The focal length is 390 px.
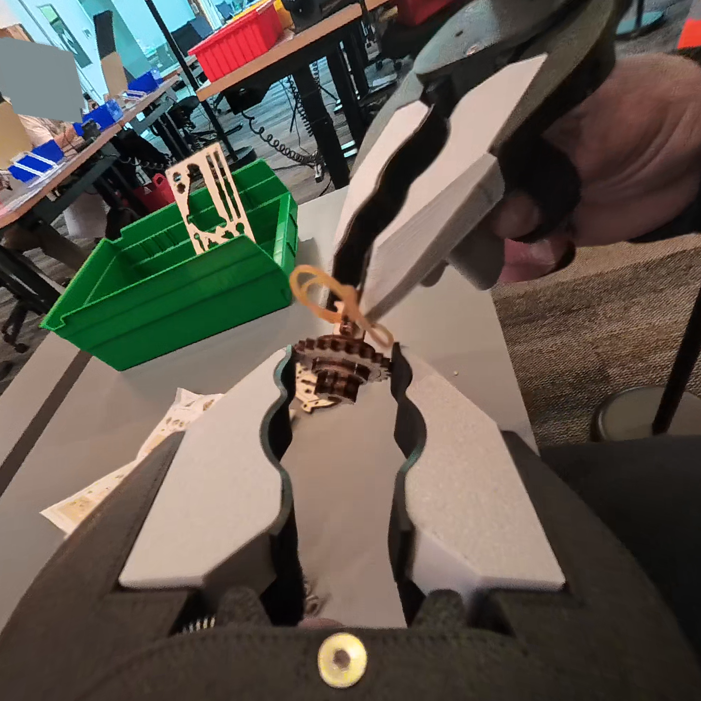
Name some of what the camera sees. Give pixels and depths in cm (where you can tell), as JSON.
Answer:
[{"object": "grey table", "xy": [107, 418], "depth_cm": 45.9}, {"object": "tan rubber band", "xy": [317, 287]}, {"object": "green bin", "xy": [182, 298], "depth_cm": 44.4}, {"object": "punched wooden sheet", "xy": [212, 202], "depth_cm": 58.1}]

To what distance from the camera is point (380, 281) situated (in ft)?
0.423

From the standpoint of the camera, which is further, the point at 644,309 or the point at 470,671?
the point at 644,309

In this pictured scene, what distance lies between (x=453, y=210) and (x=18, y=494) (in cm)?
55.0

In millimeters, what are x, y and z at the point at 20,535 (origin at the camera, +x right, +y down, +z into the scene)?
(-337, 190, 375)

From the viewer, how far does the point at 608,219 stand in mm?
195

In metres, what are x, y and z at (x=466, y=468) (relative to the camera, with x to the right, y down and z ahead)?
(0.025, 0.025, 0.080)

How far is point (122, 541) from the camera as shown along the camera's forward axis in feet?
0.210

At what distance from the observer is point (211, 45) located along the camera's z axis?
143.8 cm

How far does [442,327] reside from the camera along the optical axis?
0.352 meters

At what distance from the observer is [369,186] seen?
15.6cm

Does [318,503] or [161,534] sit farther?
[318,503]

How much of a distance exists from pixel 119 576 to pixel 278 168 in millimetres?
3566

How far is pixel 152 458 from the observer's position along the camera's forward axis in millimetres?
83

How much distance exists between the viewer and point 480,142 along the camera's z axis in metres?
0.128

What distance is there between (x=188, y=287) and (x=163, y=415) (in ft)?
0.469

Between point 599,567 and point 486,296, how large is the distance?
31.8 cm
